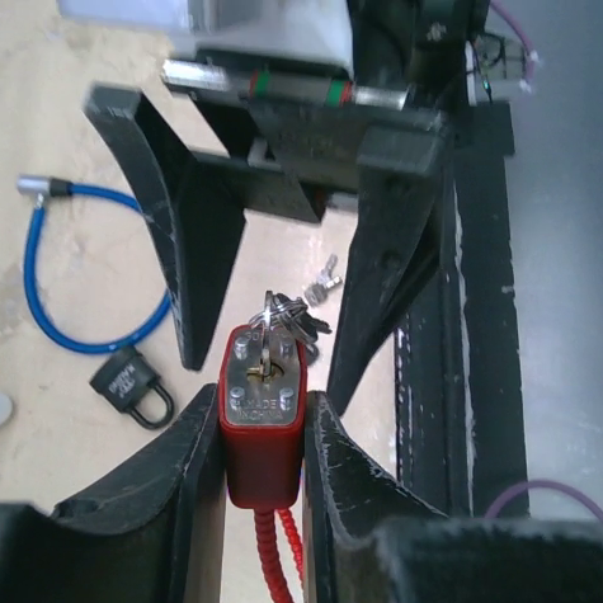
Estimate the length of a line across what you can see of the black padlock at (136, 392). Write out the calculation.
Real span ≈ 5.2 cm
Endpoints: (118, 411), (156, 373)
Span in the image = √((156 - 118)² + (411 - 373)²) = 54 px
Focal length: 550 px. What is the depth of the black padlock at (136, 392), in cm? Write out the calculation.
Depth = focal length × real span / span in the image = 550 × 5.2 / 54 = 53.0 cm
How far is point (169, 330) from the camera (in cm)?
57.5
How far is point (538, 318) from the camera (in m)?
0.510
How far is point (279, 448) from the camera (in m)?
0.098
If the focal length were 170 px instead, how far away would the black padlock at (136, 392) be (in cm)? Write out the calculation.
Depth = focal length × real span / span in the image = 170 × 5.2 / 54 = 16.4 cm
